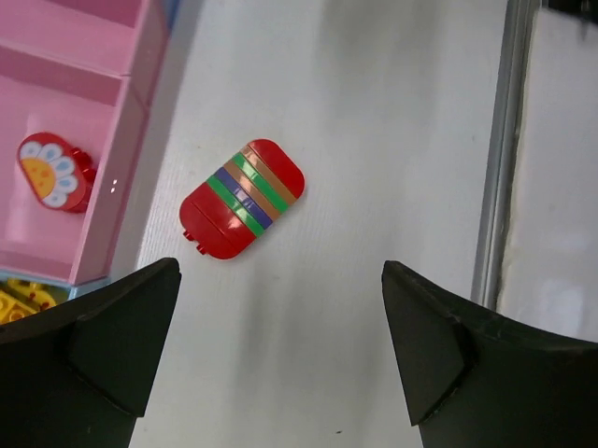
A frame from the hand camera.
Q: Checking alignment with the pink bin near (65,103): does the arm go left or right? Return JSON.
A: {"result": "left"}
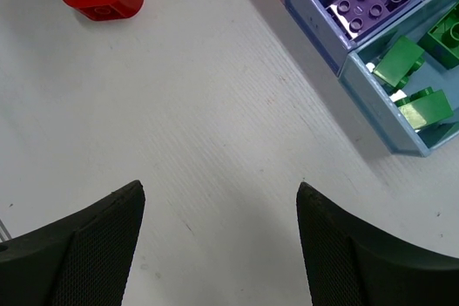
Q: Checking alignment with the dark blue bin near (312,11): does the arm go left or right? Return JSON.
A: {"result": "right"}
